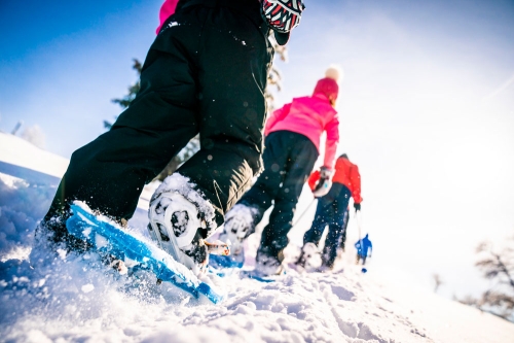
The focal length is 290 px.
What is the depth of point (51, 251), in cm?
80.1
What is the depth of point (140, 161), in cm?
93.2
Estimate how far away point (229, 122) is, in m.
1.007
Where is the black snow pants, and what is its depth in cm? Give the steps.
Pixel: (281, 185)
Edge pixels: (265, 254), (293, 132)
Apparent size = √((293 − 265)² + (254 − 132)²) = 125 px
True size ≈ 91.7 cm
Depth = focal length × true size / apparent size = 290 × 91.7 / 125 = 212.7 cm
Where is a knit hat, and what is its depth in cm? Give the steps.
Pixel: (329, 83)
Edge pixels: (325, 95), (336, 66)
Apparent size = √((336 − 325)² + (95 − 66)²) = 31 px
True size ≈ 25.6 cm
Depth = focal length × true size / apparent size = 290 × 25.6 / 31 = 239.5 cm
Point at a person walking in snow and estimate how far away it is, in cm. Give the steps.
Pixel: (286, 171)
Edge pixels: (257, 270), (333, 68)
Apparent size = √((333 − 257)² + (270 − 68)²) = 216 px
True size ≈ 160.1 cm
Depth = focal length × true size / apparent size = 290 × 160.1 / 216 = 214.9 cm
